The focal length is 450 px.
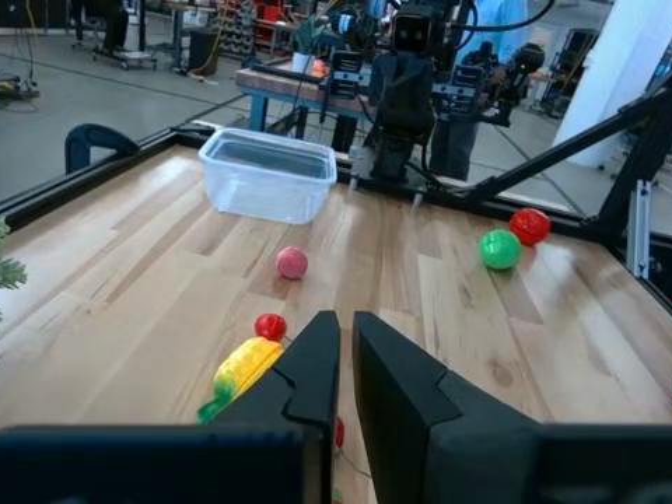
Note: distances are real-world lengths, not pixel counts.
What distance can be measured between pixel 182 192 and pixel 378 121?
0.332m

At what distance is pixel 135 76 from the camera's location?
16.390ft

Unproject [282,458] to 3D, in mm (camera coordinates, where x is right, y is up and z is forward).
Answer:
(-4, -16, 35)

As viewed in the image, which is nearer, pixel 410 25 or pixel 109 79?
pixel 410 25

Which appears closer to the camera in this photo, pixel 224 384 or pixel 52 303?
pixel 224 384

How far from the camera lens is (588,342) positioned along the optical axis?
0.475m

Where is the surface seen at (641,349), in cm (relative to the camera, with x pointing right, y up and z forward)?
(31.9, -10.2, 48.7)

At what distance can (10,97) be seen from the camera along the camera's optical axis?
3448 millimetres

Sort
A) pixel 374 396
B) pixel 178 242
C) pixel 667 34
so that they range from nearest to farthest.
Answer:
pixel 374 396, pixel 178 242, pixel 667 34

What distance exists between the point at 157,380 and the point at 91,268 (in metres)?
0.156

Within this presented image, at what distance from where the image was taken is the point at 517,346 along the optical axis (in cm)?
44.1

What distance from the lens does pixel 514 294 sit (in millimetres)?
537

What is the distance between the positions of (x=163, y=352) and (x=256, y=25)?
202.01 inches

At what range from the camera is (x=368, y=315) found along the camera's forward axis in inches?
4.09

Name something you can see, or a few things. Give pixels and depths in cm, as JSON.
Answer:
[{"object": "wooden table", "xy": [140, 280], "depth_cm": 39.9}, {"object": "tupperware", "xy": [268, 174], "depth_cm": 54.1}, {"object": "pink ball", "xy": [290, 262], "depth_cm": 45.5}]

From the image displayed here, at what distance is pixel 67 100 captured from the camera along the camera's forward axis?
3715 millimetres

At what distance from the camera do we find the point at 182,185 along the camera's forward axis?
24.12 inches

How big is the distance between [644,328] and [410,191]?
368mm
